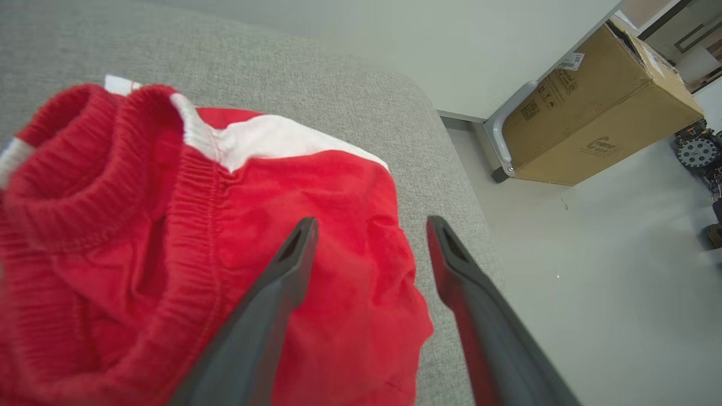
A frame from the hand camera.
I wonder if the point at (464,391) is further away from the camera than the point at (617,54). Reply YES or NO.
NO
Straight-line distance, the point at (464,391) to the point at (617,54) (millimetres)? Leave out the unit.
992
